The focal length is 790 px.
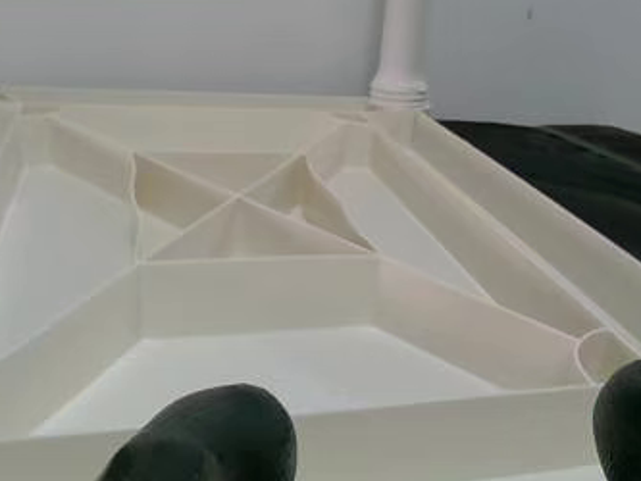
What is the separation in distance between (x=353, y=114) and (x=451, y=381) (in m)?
0.34

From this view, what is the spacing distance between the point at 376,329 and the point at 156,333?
8.7 centimetres

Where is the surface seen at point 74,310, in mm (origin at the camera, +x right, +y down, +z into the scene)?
(-80, 24, 262)

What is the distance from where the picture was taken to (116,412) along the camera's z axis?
0.824 feet

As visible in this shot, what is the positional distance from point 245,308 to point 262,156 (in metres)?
0.17

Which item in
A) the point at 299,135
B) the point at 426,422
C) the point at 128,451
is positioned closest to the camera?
the point at 128,451

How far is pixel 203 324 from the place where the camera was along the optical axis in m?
0.30

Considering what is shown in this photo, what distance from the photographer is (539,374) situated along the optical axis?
282 millimetres

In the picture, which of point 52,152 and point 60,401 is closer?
point 60,401

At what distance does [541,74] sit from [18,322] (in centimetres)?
61.1

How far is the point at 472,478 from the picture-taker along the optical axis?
0.20m

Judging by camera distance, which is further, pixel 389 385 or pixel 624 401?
pixel 389 385

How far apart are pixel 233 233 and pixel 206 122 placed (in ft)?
0.68

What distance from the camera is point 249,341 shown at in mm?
302

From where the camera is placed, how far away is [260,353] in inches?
11.61

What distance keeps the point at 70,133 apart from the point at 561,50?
493 millimetres

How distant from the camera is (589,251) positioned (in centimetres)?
36.6

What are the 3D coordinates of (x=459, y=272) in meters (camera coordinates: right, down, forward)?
(0.071, 0.017, 0.388)

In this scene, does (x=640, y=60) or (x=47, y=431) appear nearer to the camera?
(x=47, y=431)

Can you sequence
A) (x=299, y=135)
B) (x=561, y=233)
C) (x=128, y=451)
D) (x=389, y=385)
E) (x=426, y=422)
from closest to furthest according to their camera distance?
1. (x=128, y=451)
2. (x=426, y=422)
3. (x=389, y=385)
4. (x=561, y=233)
5. (x=299, y=135)

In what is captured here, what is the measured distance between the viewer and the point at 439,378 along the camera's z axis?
0.29 meters

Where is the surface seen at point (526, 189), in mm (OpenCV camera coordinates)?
(117, -28, 434)

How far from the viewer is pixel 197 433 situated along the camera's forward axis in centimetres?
8.2
